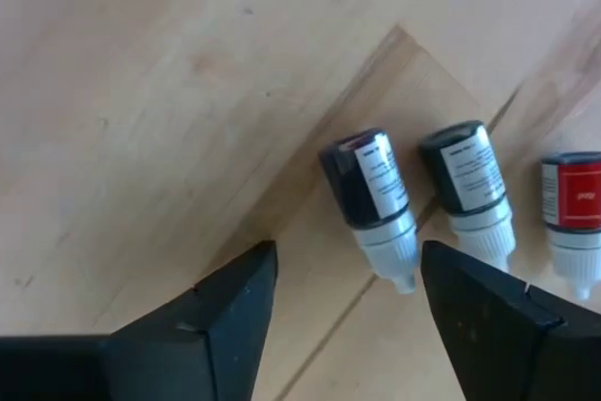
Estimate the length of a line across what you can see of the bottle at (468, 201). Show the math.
Physical size ≈ 1.7 cm
Opposite edges: (445, 210), (504, 190)
Apparent size = √((504 − 445)² + (210 − 190)²) = 62 px
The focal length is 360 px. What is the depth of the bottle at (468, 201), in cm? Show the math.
Distance from the camera = focal length × physical size / apparent size = 360 × 1.7 / 62 = 9.9 cm
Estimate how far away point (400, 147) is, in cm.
11.0
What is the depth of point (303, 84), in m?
0.102
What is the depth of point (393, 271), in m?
0.102
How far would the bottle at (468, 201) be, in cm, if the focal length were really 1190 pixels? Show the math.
Distance from the camera = focal length × physical size / apparent size = 1190 × 1.7 / 62 = 32.6 cm
